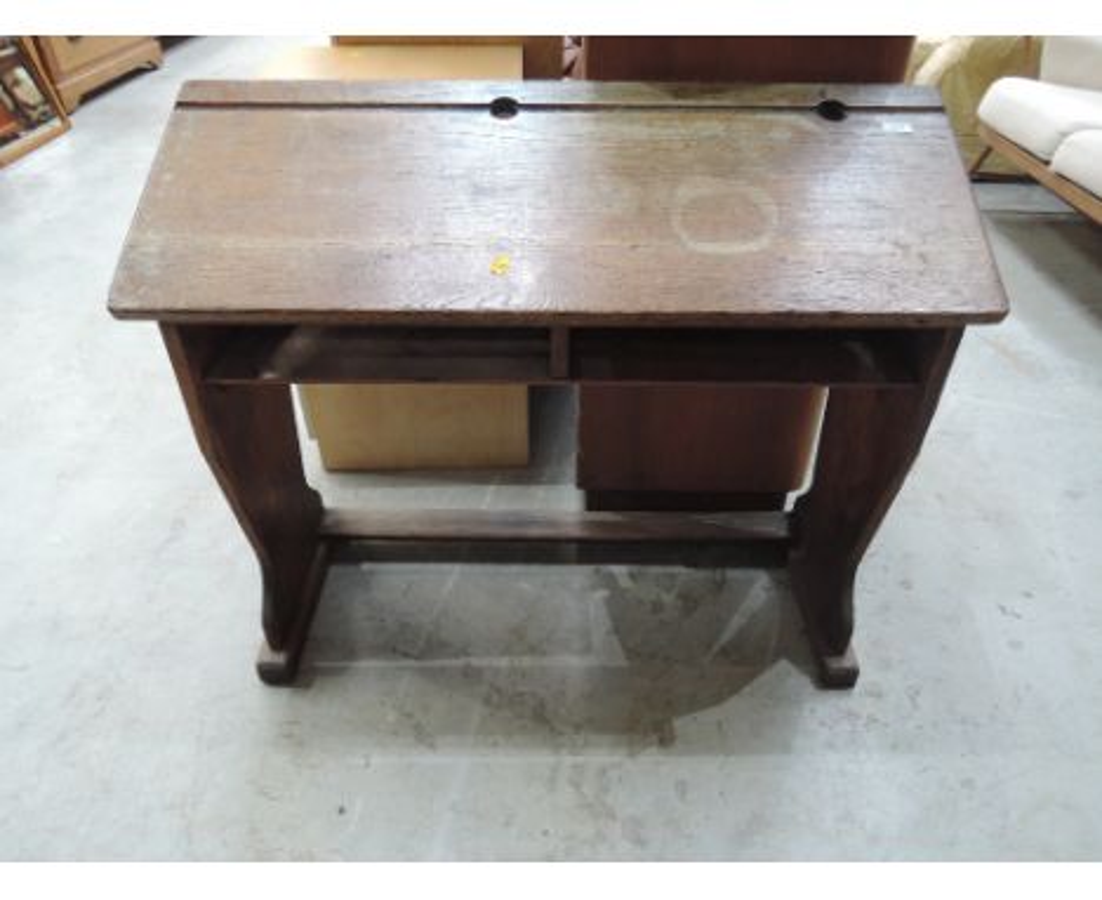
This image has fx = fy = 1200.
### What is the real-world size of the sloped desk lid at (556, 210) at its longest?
about 1.00 m

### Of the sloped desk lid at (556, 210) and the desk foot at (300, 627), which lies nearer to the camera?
the sloped desk lid

